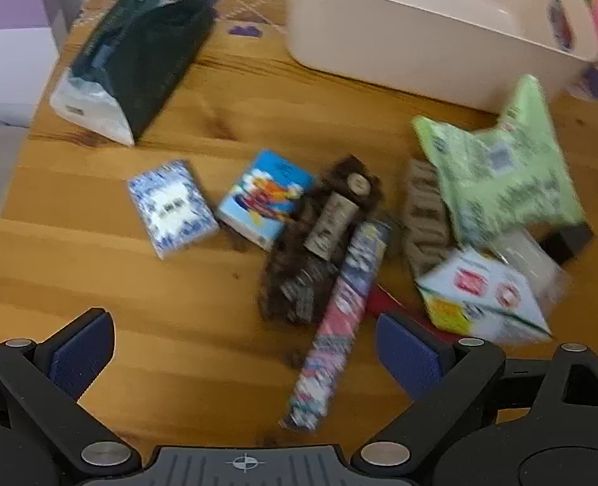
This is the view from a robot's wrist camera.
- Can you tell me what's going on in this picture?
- A robot gripper hovers over a wooden table scattered with small colorful packets and boxes, with a pale plastic bin at the top edge.
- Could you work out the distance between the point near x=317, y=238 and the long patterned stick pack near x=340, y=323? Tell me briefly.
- approx 0.06 m
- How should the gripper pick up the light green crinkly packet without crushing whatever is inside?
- Pinch it gently by an edge
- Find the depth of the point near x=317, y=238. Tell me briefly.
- Maybe 0.33 m.
